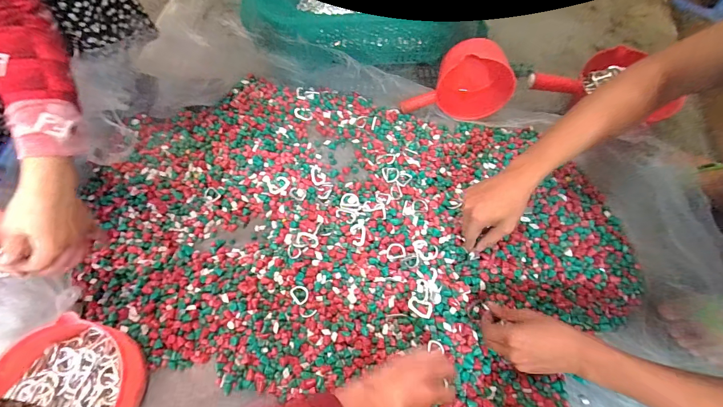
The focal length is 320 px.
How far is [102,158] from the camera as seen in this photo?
66.5 centimetres

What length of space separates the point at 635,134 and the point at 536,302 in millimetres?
367

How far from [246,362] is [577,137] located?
62.1 cm

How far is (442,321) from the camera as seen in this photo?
1.746 feet

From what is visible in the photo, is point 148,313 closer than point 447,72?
Yes

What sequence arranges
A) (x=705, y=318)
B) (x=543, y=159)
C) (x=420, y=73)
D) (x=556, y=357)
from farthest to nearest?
(x=420, y=73)
(x=705, y=318)
(x=543, y=159)
(x=556, y=357)

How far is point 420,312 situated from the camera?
21.03 inches

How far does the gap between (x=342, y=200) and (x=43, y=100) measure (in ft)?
1.432

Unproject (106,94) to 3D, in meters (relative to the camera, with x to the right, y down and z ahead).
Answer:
(-0.464, -0.198, 0.591)

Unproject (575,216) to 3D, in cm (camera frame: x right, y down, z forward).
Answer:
(40.5, 2.4, 61.6)

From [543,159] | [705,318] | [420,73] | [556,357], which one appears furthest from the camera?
[420,73]

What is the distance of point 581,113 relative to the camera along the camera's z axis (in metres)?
0.484

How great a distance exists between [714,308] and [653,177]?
23.9 centimetres

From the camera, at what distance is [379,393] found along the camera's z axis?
0.411 metres

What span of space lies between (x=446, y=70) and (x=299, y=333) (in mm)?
556

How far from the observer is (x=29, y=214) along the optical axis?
0.377m

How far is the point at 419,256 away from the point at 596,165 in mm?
399

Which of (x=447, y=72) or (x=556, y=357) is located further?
(x=447, y=72)

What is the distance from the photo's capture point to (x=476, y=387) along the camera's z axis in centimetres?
51.2

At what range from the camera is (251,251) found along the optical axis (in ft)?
2.014

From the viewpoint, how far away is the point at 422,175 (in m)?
0.648

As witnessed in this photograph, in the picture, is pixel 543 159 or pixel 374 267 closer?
pixel 543 159

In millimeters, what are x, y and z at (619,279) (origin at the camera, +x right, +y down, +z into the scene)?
(462, 136, 581)
